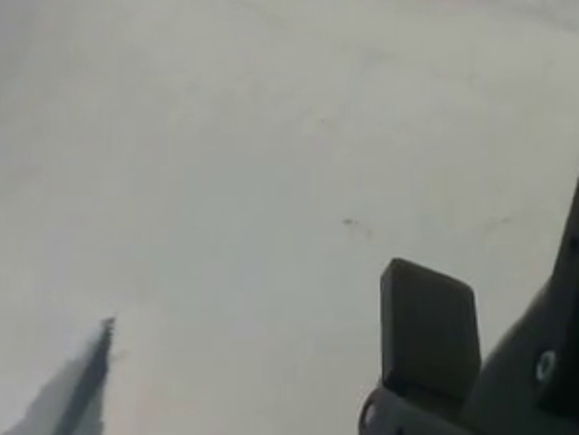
**Question:** Can you tell me whether the surface at (225, 303) or the surface at (2, 49) is closer to the camera?
**Answer:** the surface at (2, 49)

**Question:** What's the depth to the surface at (400, 129), in centimetres?
**Answer:** 44.9 cm

**Question:** Quick one: depth of the surface at (92, 350), in centimetres?
**Answer:** 48.5 cm

**Question:** What's the distance from my viewpoint to the surface at (38, 299), in centimetres?
**Answer:** 45.5 cm

**Question:** Give me the range from the camera to the surface at (8, 256). (Unit: centimetres)
**Answer:** 43.5 cm

**Question:** Tell me the distance from the viewpoint to the surface at (100, 207). (Unit: centimetres)
**Answer:** 43.1 cm

